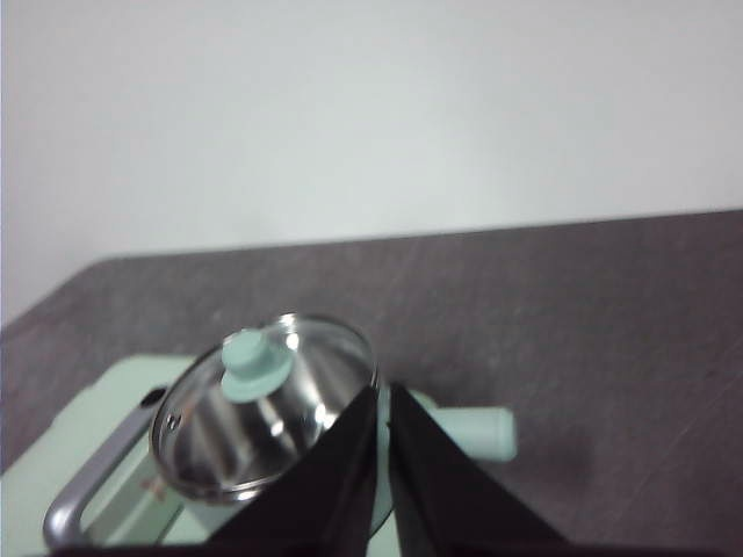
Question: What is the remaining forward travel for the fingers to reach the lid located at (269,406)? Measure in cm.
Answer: 17.7 cm

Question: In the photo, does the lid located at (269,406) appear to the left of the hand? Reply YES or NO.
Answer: YES

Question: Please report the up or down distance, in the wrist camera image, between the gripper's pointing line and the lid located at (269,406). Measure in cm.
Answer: down: 12.6 cm

